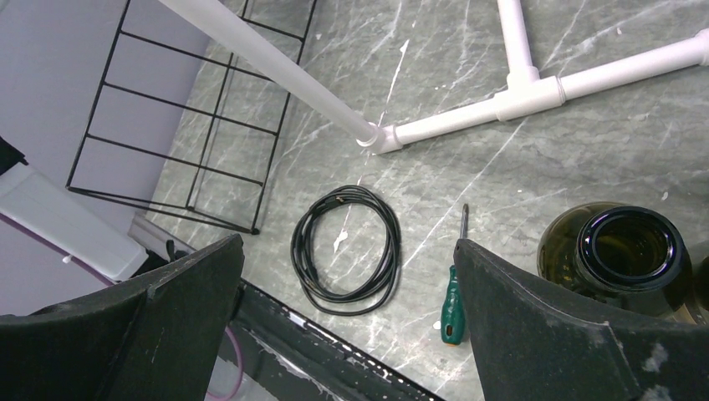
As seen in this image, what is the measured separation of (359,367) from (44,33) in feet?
2.39

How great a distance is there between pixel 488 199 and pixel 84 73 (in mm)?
727

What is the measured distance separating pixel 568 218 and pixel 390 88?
1.204 ft

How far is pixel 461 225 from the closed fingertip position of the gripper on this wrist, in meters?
0.31

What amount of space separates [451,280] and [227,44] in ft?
1.06

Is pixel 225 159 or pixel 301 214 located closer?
pixel 301 214

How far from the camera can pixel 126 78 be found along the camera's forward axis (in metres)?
0.71

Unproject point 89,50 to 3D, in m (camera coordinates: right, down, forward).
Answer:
(-0.492, -0.268, 0.648)

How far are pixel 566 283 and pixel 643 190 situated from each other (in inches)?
9.00

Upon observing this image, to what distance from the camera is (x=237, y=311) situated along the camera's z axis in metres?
0.59

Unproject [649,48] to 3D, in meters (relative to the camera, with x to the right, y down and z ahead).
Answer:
(0.300, -0.156, 0.373)

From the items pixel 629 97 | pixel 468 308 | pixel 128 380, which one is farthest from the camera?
pixel 629 97

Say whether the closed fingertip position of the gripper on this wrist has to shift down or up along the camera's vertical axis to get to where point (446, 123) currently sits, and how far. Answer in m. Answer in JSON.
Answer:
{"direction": "up", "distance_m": 0.112}

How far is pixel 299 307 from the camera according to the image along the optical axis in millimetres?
530

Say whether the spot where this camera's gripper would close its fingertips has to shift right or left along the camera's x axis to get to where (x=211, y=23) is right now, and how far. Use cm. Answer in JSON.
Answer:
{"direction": "left", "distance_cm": 10.4}

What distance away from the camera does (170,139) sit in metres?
0.81

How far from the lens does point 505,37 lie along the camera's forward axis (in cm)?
43.2

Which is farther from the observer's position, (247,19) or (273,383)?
(247,19)

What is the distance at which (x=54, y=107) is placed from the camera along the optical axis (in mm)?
628

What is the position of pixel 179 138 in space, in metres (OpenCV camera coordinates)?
(-0.394, -0.131, 0.782)

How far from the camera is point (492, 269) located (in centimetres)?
10.6

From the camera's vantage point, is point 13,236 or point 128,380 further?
point 13,236

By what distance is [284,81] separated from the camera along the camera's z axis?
0.34 meters

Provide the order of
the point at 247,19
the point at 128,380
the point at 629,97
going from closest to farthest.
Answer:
1. the point at 128,380
2. the point at 629,97
3. the point at 247,19

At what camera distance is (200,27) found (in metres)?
0.27

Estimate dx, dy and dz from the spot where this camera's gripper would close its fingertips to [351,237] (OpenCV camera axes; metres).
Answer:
(-0.008, 0.036, 0.360)

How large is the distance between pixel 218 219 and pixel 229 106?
0.23 metres
